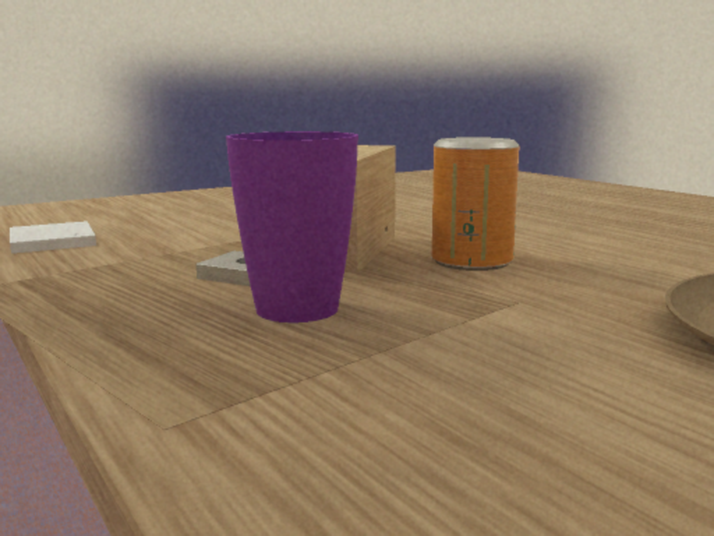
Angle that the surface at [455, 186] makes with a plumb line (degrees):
0
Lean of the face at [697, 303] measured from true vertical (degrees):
66
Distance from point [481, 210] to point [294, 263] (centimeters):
20.5
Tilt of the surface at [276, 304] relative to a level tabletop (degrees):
80
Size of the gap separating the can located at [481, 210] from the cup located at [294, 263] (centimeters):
12.5
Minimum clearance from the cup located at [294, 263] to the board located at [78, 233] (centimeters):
27.9
